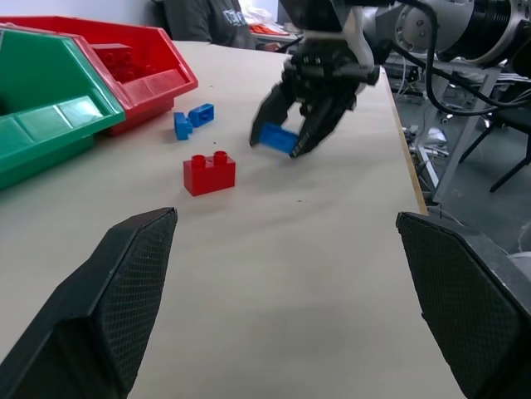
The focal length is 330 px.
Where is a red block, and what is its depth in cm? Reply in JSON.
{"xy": [207, 174], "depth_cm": 21.8}
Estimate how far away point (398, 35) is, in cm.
27.3
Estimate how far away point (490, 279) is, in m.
0.062
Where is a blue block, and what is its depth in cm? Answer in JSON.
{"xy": [275, 137], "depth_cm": 26.9}
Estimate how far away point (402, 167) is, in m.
0.285
